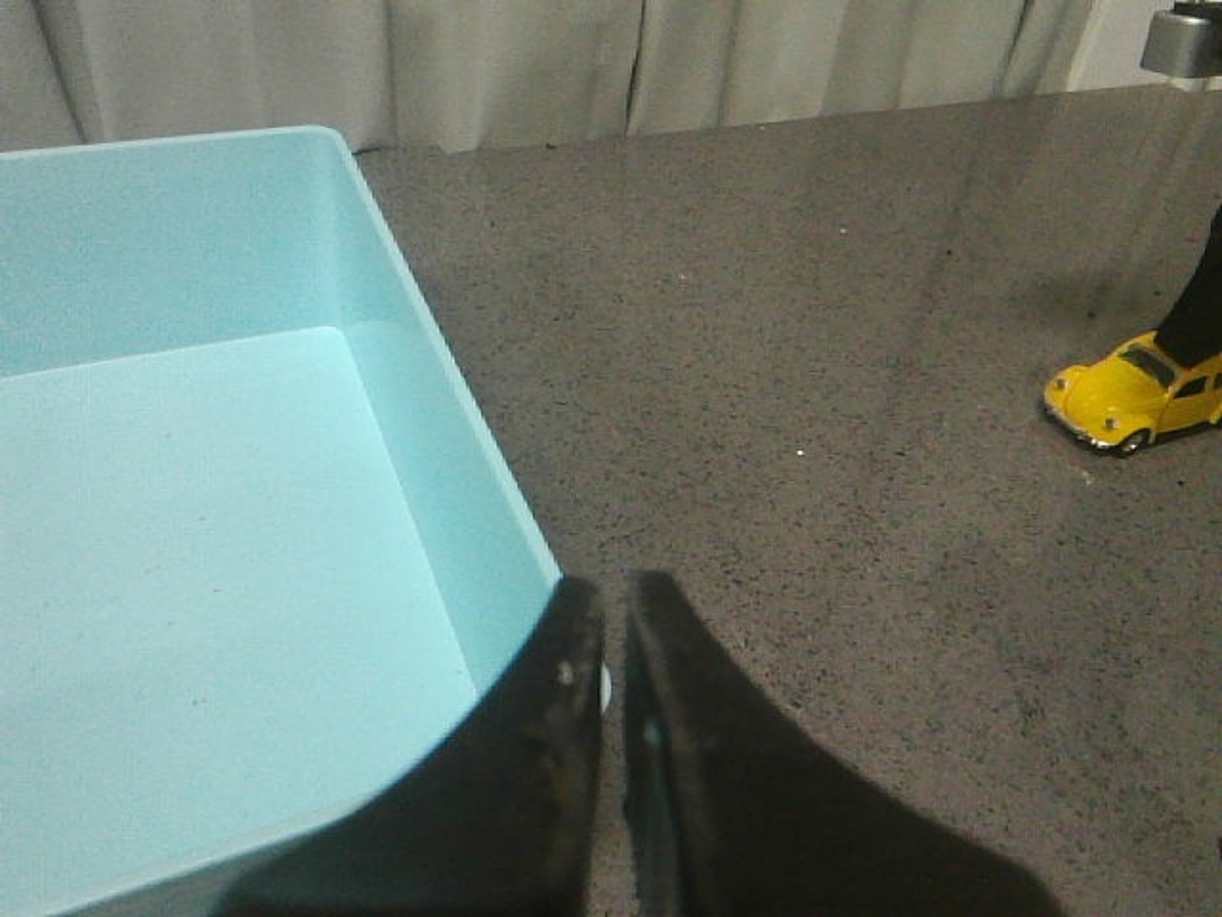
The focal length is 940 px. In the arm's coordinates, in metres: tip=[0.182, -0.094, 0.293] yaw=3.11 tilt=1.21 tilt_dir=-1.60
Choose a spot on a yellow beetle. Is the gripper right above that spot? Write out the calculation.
Yellow beetle: at (1117, 402)
Where the gripper would land: below the image
Offset right in the image ≈ 0.243 m
Offset up in the image ≈ 0.275 m
Image right, in the arm's axes = (cos(yaw), sin(yaw)) = (cos(3.11), sin(3.11)) = (-1.000, 0.032)
Image up, in the arm's axes = (-sin(yaw), cos(yaw)) = (-0.032, -1.000)
Move = offset right · image right + offset up · image up = 0.243 · (-1.000, 0.032) + 0.275 · (-0.032, -1.000) = (-0.252, -0.267) m
Target = tip + move = (0.182, -0.094) + (-0.252, -0.267) = (-0.070, -0.361) m
Length of the move = √((-0.252)² + (-0.267)²) = 0.367 m
Lined up (within 0.02 m)? 0.367 ≥ 0.02, so no
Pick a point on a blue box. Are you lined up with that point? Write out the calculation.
Blue box: at (277, 562)
Where the gripper would land: below the image
Offset right in the image ≈ -0.117 m
Offset up in the image ≈ 0.168 m
Image right, in the arm's axes = (cos(yaw), sin(yaw)) = (cos(3.11), sin(3.11)) = (-1.000, 0.032)
Image up, in the arm's axes = (-sin(yaw), cos(yaw)) = (-0.032, -1.000)
Move = offset right · image right + offset up · image up = -0.117 · (-1.000, 0.032) + 0.168 · (-0.032, -1.000) = (0.112, -0.172) m
Target = tip + move = (0.182, -0.094) + (0.112, -0.172) = (0.294, -0.266) m
Length of the move = √(0.112² + (-0.172)²) = 0.205 m
Lined up (within 0.02 m)? 0.205 ≥ 0.02, so no
